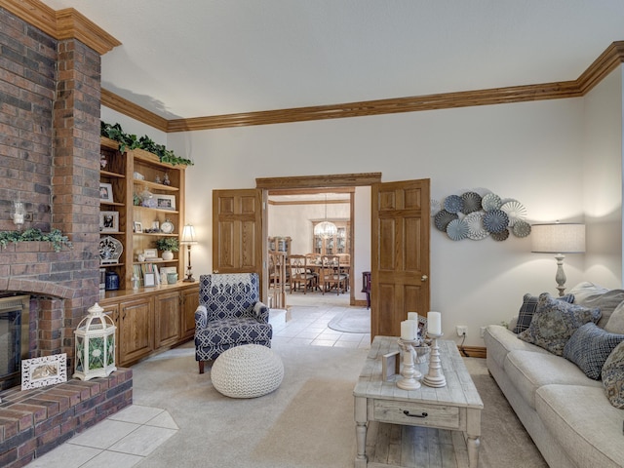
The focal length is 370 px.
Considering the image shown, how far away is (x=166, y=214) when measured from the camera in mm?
5129

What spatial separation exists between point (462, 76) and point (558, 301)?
2431 mm

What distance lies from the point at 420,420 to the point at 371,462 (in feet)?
1.30

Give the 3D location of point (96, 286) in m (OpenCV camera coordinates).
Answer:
(-1.84, 0.44, 3.15)

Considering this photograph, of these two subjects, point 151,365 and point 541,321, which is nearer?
point 541,321

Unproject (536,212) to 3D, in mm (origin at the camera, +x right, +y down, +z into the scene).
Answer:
(2498, -244, 4109)

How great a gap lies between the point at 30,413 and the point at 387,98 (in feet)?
14.4

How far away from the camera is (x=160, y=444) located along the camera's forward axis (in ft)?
7.86

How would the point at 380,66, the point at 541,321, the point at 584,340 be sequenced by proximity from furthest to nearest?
the point at 380,66 → the point at 541,321 → the point at 584,340

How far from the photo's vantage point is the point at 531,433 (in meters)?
2.31

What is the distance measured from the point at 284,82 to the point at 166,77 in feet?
4.06

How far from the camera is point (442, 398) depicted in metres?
2.05

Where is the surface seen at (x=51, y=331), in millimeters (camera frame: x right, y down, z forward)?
(-1998, 743, 2832)

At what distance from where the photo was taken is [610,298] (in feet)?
8.82

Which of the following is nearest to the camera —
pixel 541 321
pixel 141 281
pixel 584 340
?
pixel 584 340

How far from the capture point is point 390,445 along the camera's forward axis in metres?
2.34

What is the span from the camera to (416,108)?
14.6 ft

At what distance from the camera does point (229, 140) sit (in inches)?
202

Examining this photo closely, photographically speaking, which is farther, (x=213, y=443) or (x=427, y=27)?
(x=427, y=27)

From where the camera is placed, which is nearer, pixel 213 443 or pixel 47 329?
pixel 213 443

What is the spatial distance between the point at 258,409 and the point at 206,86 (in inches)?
132

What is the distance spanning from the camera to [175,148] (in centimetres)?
531

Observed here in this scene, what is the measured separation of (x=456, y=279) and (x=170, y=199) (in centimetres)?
384
